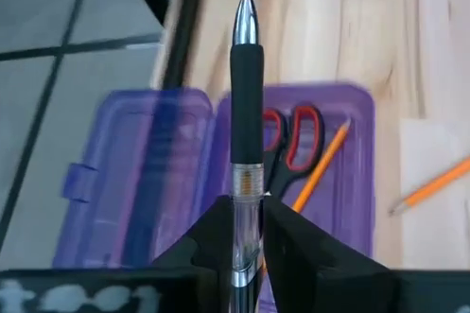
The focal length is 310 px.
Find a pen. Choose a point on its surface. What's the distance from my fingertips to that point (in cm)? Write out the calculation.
Where the fingertips would meet: pixel (250, 211), depth ≈ 11.0 cm
Pen: pixel (246, 49), depth ≈ 10.1 cm
Ahead = object depth - fingertip depth = 10.1 - 11.0 = -0.9 cm
Right of the fingertips ≈ -0.2 cm
Down from the fingertips ≈ -5.5 cm
Total distance = sqrt(ahead^2 + right^2 + down^2) = sqrt((-0.9)^2 + (-0.2)^2 + (-5.5)^2) = 5.6 cm
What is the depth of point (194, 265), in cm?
6.1
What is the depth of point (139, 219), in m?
0.317
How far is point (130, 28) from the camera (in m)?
1.564
